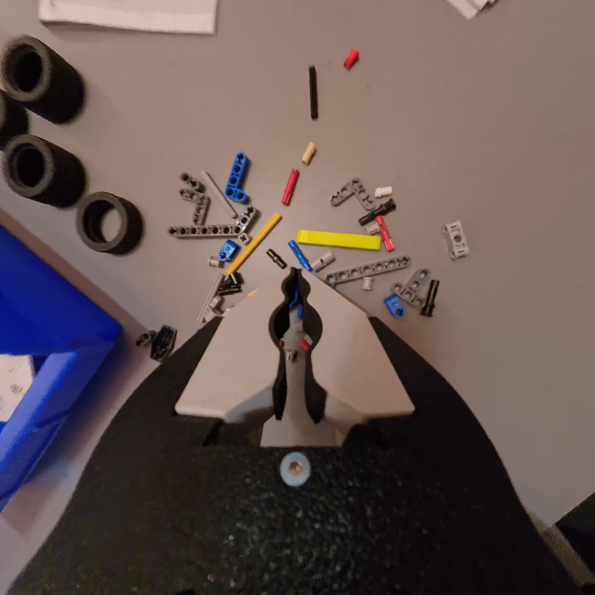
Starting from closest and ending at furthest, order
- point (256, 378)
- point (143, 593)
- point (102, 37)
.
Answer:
point (143, 593), point (256, 378), point (102, 37)

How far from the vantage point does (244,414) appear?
65mm

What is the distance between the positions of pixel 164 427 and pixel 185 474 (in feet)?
0.05

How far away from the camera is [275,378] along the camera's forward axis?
0.07 metres

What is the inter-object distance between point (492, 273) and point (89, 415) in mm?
318

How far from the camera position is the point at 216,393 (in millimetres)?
69

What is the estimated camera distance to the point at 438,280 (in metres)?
0.16

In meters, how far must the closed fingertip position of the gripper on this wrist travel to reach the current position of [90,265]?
0.17

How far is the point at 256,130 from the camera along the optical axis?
173 millimetres

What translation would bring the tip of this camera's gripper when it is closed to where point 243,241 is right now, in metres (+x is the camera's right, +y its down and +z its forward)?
(-0.038, -0.025, 0.022)

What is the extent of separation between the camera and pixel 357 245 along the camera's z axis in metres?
0.16

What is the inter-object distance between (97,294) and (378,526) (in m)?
0.23

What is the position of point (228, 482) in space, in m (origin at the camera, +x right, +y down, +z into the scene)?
(-0.013, 0.036, 0.048)

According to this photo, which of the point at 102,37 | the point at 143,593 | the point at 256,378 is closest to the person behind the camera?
the point at 143,593

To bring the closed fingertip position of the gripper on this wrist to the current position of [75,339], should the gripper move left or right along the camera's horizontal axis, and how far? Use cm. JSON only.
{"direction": "left", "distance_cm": 13.2}

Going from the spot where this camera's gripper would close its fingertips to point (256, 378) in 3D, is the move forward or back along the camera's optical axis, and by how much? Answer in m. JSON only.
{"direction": "back", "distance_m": 0.080}

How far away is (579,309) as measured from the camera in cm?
15.4

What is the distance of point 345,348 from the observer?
0.08 meters

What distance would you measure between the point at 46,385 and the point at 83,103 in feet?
0.66

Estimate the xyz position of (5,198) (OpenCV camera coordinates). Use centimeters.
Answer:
(-23.6, -8.0, 20.2)

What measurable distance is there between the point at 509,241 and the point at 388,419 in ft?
0.52

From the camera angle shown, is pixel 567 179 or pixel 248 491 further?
pixel 567 179

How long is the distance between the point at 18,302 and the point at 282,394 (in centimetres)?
17.4

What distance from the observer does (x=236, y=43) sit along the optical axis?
0.17 m

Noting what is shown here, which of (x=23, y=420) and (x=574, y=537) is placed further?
(x=574, y=537)

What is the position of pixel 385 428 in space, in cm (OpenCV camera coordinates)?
(2.2, 3.2, 6.1)

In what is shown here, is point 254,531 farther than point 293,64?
No
